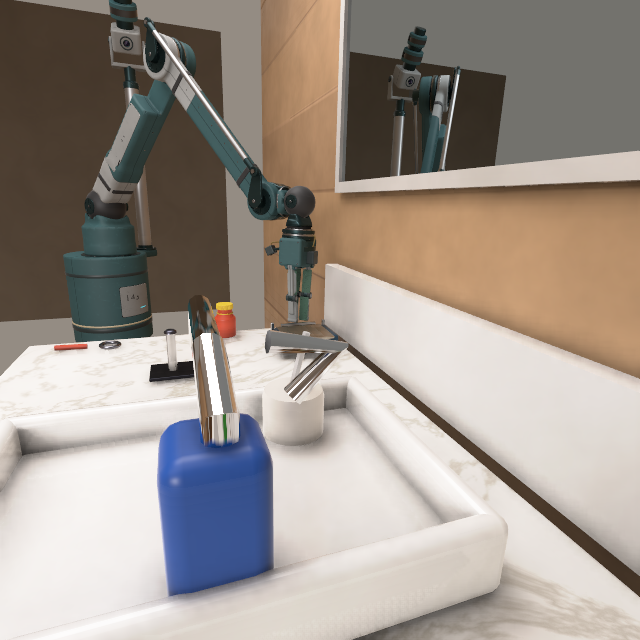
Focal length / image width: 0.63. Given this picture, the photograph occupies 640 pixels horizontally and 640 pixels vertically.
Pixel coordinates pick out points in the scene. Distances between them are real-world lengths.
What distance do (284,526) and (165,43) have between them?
4.119 feet

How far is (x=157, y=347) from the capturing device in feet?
3.71

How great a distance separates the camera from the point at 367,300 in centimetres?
106.5

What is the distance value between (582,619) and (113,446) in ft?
1.97

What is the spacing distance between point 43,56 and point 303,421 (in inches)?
175.62

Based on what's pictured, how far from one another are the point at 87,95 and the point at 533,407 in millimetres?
4483

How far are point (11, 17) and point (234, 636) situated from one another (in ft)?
15.79

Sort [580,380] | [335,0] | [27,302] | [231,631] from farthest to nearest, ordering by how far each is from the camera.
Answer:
[27,302] > [335,0] > [580,380] > [231,631]

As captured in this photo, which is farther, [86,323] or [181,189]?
[181,189]

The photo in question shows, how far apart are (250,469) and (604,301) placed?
472 millimetres

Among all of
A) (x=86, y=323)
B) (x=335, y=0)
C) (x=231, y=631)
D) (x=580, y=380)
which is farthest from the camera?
(x=86, y=323)

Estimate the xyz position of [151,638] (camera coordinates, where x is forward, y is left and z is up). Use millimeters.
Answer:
(304, 123, -233)

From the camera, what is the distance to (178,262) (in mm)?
4348

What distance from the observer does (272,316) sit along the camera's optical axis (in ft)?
7.66

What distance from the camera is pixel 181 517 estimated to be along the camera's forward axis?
308mm

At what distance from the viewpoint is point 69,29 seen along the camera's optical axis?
3.56m

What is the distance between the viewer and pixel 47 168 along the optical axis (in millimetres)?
3766

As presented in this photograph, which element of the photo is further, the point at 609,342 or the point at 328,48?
the point at 328,48

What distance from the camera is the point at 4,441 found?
21.01 inches

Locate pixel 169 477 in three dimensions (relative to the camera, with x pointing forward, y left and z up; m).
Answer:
(0.304, 0.110, -0.115)

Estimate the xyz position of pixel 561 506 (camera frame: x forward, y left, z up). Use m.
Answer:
(0.548, -0.319, -0.246)

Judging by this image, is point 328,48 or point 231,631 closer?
point 231,631

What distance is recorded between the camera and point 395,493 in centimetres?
52.0
